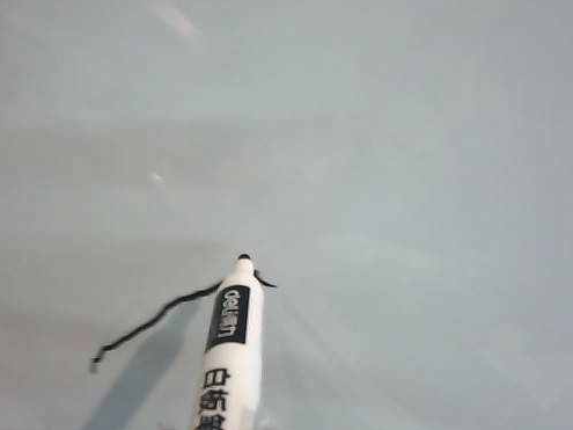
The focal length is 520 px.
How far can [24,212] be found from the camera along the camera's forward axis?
0.926ft

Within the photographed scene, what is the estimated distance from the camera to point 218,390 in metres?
0.117

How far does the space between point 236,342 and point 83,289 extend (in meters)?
0.161

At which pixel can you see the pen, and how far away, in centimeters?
[220,396], 11.5 centimeters

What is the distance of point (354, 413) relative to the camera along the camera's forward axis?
21.7cm

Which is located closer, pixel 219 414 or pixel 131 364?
pixel 219 414

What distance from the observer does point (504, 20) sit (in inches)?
10.73

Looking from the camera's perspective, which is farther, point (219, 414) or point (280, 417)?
point (280, 417)

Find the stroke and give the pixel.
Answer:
(160, 314)

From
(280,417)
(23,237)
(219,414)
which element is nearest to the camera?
(219,414)

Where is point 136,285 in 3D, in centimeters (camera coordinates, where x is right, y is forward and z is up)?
(-7.5, 25.9, -3.5)

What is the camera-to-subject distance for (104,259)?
26.5 cm

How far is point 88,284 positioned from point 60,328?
0.030 metres

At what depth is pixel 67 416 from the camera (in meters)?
0.277

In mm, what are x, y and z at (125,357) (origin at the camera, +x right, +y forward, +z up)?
(-81, 258, -71)

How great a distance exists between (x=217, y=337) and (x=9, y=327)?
0.211m

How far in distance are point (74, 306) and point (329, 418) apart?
0.142 m

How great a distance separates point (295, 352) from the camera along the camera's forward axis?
22.8 cm

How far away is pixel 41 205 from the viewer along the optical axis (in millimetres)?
280
